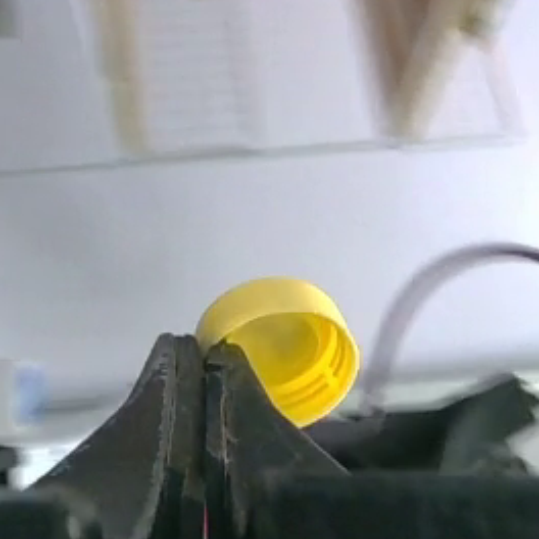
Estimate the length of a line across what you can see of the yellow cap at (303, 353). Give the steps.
Actual size ≈ 3.0 cm
Edge pixels: (229, 292), (347, 389)
Apparent size = √((347 - 229)² + (389 - 292)²) = 153 px
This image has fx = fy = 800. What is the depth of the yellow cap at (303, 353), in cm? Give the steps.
Depth = focal length × actual size / apparent size = 800 × 3.0 / 153 = 15.7 cm
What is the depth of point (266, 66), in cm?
67.4
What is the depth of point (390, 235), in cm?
80.6
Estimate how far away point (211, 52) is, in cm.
53.9
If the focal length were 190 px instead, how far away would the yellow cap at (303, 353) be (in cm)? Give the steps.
Depth = focal length × actual size / apparent size = 190 × 3.0 / 153 = 3.7 cm
